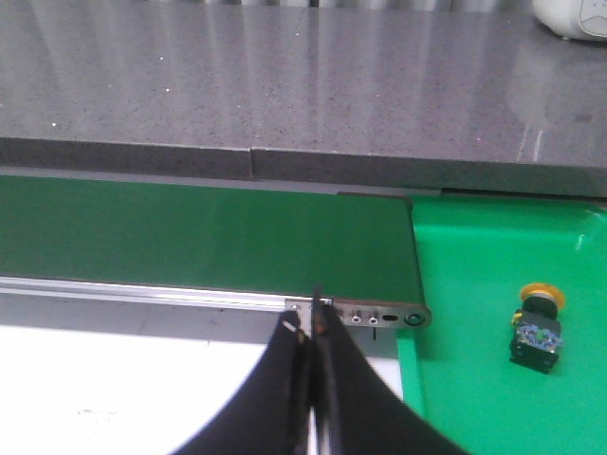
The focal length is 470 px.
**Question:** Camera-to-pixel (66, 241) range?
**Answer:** About 44.2 centimetres.

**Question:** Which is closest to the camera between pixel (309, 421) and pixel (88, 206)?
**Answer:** Pixel (309, 421), I think.

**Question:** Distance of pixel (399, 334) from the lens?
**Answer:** Pixel (399, 334) sits about 40.8 centimetres away.

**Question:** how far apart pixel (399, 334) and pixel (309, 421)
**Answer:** Estimated: 32.5 centimetres.

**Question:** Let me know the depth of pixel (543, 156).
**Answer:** 52.0 centimetres, roughly.

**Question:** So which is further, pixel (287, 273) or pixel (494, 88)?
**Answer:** My answer is pixel (494, 88).

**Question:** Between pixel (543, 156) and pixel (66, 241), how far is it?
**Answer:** Best guess: 50.2 centimetres.

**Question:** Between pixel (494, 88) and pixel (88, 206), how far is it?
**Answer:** It comes to 56.3 centimetres.

